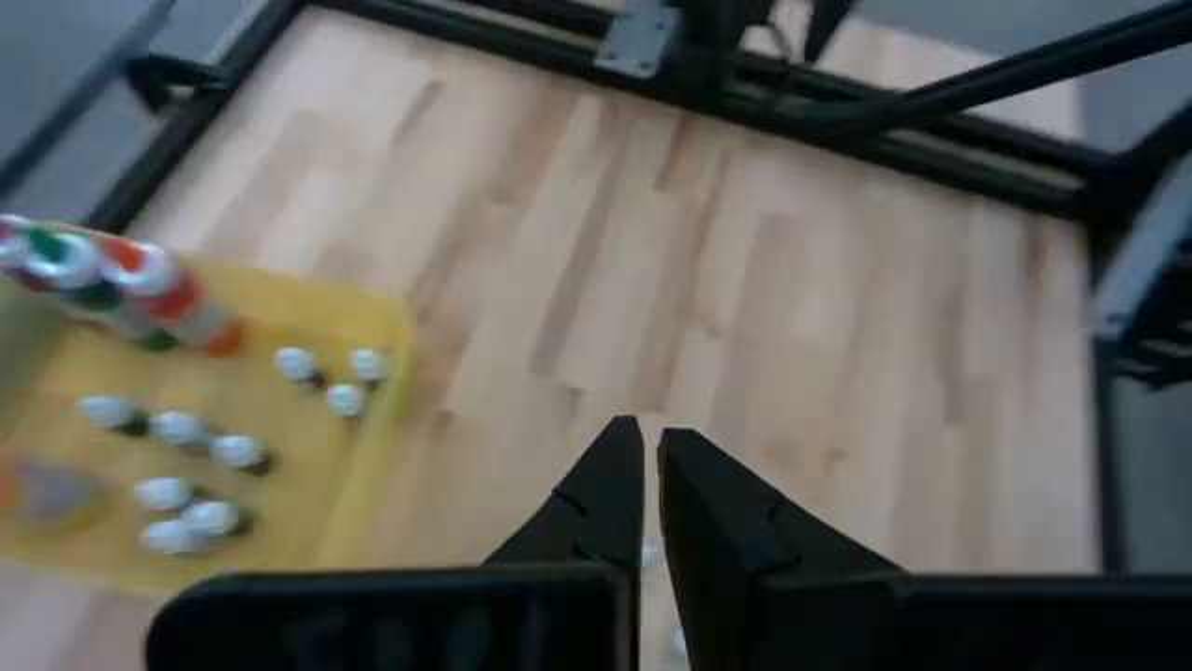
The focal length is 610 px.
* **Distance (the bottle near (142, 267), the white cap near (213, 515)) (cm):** 14.3
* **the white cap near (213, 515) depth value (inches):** 13.2
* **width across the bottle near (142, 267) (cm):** 3.1
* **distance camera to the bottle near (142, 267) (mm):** 329
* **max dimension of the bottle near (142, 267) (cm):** 10.7
